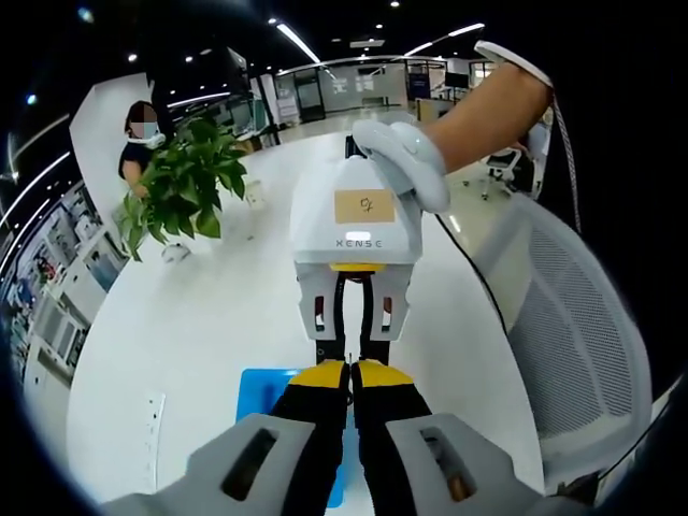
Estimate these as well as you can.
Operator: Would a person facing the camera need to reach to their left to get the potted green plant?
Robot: No
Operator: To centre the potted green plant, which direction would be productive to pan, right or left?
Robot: Left
